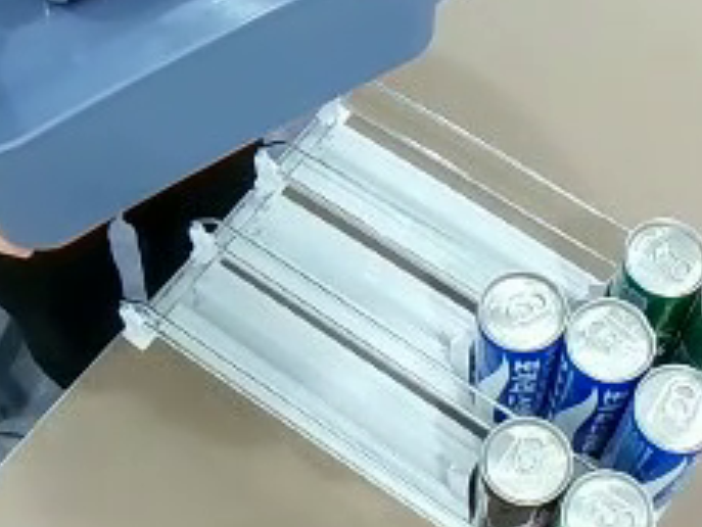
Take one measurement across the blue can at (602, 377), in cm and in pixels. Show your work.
Real span ≈ 4.4 cm
Opposite edges: (564, 357), (632, 393)
Span in the image = √((632 - 564)² + (393 - 357)²) = 77 px
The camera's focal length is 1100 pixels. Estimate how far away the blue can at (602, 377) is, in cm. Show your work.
Distance = focal length × real span / span in the image = 1100 × 4.4 / 77 = 62.9 cm
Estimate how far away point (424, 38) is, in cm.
55.9
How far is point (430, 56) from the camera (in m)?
0.843
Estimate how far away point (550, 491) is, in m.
0.596
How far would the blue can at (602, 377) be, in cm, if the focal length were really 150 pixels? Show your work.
Distance = focal length × real span / span in the image = 150 × 4.4 / 77 = 8.6 cm
